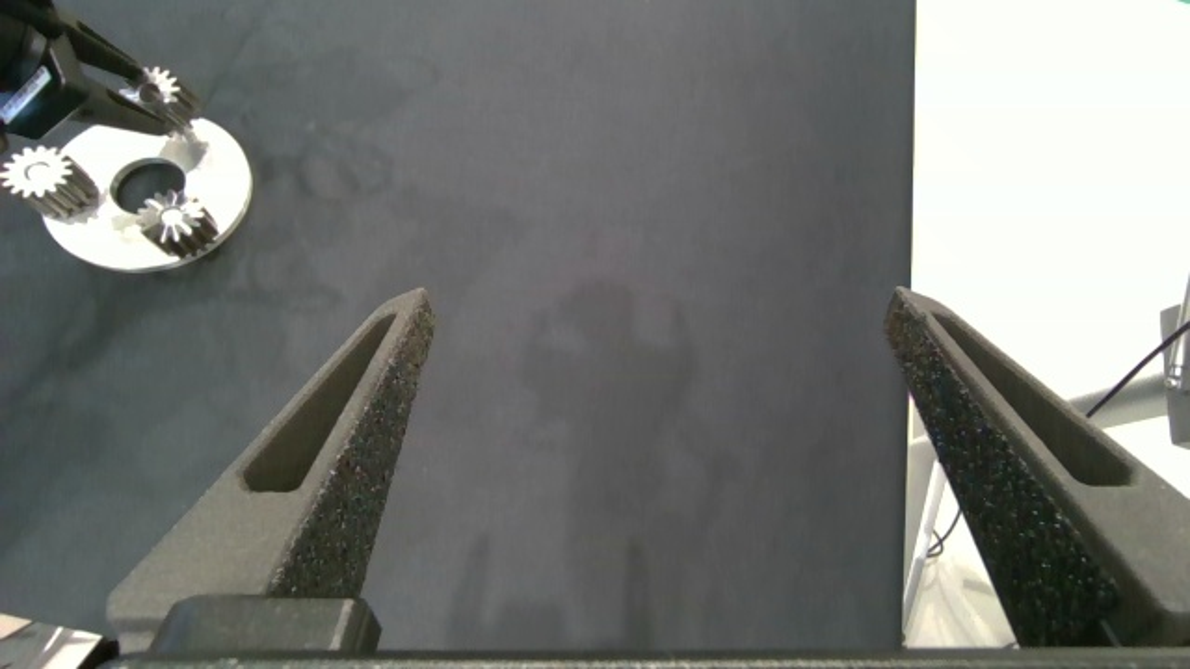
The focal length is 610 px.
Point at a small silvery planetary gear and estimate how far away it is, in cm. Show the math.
Position in the image: (43, 177)
Edge pixels: (32, 207), (69, 158)
Size in pixels = √((69 − 32)² + (207 − 158)²) = 61 px
Actual size ≈ 4.2 cm
Distance = focal length × actual size / size in pixels = 610 × 4.2 / 61 = 42.0 cm
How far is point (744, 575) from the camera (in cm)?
42.6
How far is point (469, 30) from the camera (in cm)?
56.1
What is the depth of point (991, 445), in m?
0.09
